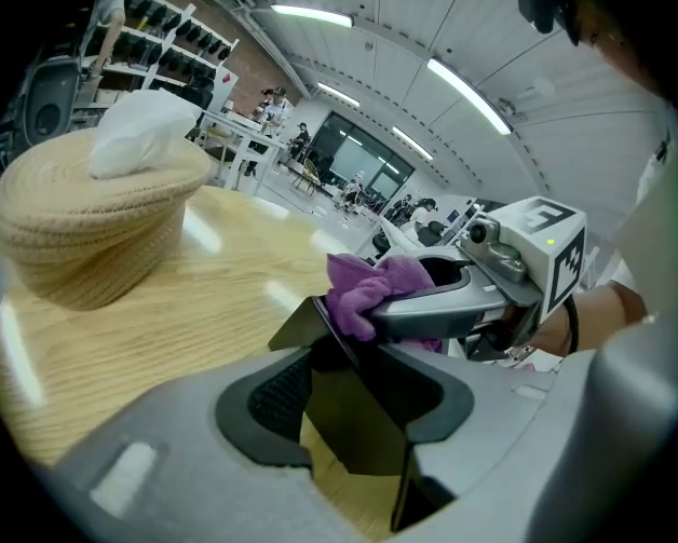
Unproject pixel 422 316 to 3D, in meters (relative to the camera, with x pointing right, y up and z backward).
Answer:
(0.059, -0.033, -0.107)

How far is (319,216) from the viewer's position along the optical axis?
299.4 cm

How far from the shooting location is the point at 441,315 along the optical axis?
0.343 feet

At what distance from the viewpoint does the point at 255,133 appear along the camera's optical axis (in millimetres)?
1172

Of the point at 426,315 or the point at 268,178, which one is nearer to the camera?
the point at 426,315

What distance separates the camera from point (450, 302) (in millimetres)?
107

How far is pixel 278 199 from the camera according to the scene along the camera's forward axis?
2471 millimetres

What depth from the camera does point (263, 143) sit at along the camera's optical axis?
126.1 centimetres

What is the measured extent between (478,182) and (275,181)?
489.0 cm

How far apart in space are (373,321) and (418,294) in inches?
1.66

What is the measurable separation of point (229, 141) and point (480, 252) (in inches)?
79.49

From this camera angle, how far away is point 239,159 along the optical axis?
115.7cm

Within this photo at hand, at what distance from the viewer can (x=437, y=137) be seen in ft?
9.044

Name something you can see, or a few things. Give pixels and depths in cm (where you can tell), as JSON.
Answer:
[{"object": "box", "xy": [366, 422]}, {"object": "cloth", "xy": [366, 294], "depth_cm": 11.4}]

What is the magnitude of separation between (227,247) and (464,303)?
0.863ft

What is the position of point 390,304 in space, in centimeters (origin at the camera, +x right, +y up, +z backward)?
(3.8, -2.5, -11.7)

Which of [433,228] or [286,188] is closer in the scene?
[433,228]
